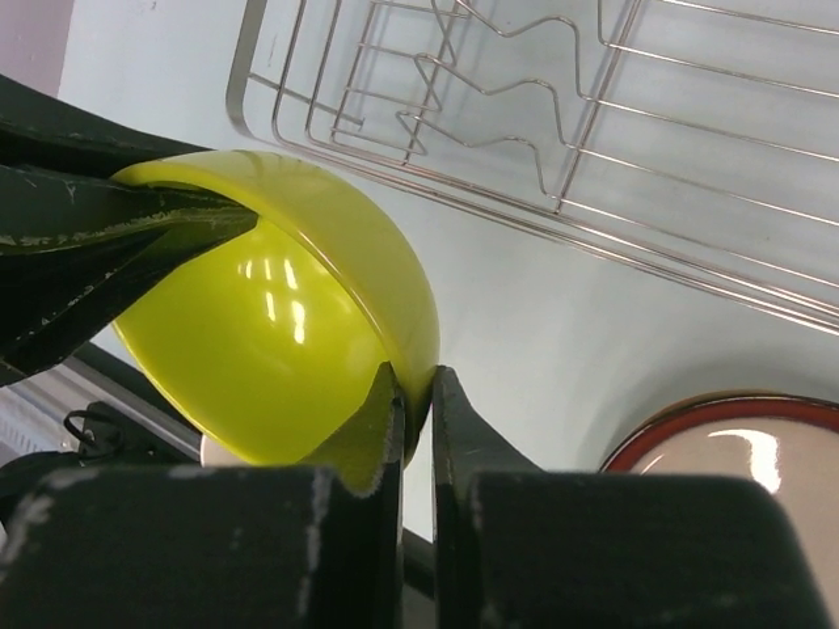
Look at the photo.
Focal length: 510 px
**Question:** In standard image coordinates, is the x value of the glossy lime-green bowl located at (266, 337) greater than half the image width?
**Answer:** No

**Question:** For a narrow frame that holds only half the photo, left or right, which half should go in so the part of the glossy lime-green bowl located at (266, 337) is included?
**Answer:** Left

